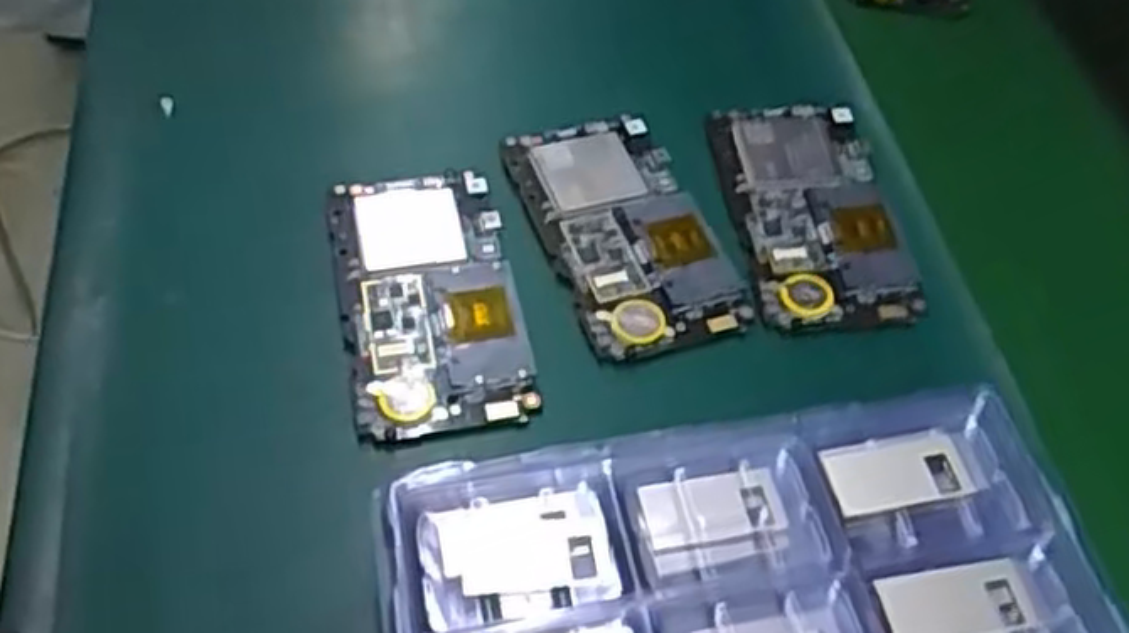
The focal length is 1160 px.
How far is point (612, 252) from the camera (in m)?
0.471
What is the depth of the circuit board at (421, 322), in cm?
44.6
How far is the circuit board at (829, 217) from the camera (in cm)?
48.7
